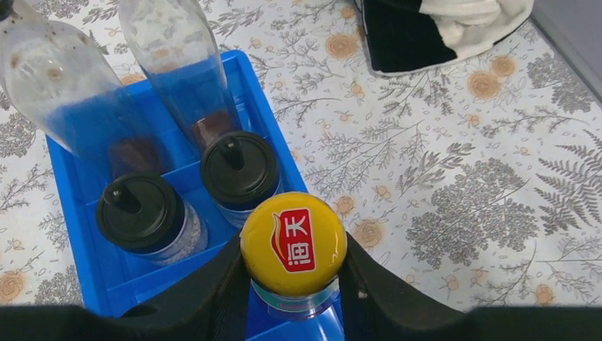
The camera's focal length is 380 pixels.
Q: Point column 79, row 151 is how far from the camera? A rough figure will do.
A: Approximately 28 centimeters
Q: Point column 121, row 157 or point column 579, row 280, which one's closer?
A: Point column 121, row 157
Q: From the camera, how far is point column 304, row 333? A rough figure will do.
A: Approximately 35 centimeters
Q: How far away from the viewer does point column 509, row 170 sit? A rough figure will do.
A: Approximately 42 centimeters
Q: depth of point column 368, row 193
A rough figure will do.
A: Approximately 41 centimeters
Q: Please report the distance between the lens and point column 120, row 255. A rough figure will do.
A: Approximately 37 centimeters
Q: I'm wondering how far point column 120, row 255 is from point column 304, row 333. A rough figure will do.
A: Approximately 20 centimeters
